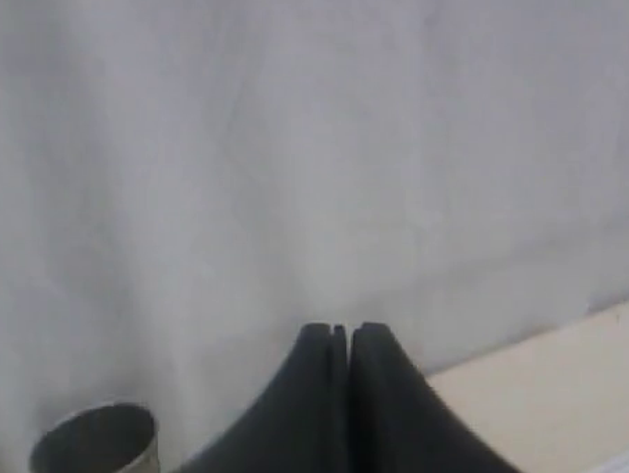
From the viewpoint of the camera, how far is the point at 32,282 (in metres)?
0.548

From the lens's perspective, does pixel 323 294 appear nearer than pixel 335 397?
No

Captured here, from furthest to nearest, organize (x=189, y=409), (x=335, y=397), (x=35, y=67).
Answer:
1. (x=189, y=409)
2. (x=35, y=67)
3. (x=335, y=397)

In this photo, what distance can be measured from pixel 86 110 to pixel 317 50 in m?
0.191

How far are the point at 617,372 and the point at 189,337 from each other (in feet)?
1.476

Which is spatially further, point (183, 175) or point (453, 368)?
point (453, 368)

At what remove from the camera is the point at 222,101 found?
21.93 inches

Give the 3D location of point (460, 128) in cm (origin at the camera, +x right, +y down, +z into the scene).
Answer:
(14.4, -10.6, 66.1)

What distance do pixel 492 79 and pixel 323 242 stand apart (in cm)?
22.8

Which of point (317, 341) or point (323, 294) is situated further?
point (323, 294)

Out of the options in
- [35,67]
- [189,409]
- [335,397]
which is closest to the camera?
[335,397]

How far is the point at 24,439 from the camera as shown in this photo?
59.4 cm

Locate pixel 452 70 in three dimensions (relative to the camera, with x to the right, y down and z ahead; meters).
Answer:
(0.129, -0.156, 0.632)

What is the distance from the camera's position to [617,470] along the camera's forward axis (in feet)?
1.933

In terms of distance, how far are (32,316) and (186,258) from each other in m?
0.126

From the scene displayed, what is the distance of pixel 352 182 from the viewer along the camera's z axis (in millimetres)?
635

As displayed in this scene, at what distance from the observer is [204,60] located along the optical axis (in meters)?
0.538

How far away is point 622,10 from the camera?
68.7cm

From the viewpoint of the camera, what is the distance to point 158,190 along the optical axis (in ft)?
1.844

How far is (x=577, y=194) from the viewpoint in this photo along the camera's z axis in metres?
0.758

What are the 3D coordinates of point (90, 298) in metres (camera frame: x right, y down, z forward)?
(-0.182, 0.051, 0.572)

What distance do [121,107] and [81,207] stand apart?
0.276ft

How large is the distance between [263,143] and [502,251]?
311mm
